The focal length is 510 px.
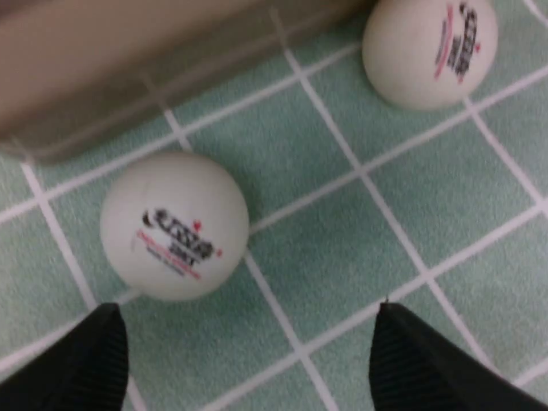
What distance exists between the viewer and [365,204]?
174 millimetres

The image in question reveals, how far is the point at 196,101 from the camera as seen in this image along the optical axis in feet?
0.579

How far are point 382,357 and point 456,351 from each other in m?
0.022

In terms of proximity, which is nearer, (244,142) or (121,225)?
(121,225)

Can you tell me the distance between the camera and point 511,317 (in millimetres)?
169

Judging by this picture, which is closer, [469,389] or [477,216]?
[469,389]

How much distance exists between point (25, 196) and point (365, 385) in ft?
0.393

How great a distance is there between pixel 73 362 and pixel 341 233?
10.3 cm

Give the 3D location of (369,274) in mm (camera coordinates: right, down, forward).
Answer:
(30, 22, 167)

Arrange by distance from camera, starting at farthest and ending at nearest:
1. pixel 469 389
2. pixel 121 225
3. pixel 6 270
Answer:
1. pixel 6 270
2. pixel 121 225
3. pixel 469 389

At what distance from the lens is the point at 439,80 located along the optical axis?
0.516 ft

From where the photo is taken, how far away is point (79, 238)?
6.18 inches

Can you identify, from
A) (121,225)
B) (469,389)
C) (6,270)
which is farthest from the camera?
(6,270)

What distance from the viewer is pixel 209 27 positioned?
83 mm

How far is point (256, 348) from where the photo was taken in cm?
15.5

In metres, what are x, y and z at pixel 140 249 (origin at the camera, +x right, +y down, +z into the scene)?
(-0.033, 0.011, 0.124)

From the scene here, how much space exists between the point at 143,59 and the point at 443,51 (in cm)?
10.3

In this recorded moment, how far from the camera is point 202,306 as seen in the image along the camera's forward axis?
156 millimetres

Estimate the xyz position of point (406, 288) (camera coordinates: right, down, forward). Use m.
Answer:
(0.042, 0.026, 0.167)

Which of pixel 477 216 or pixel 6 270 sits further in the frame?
pixel 477 216

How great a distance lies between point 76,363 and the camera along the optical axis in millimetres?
85
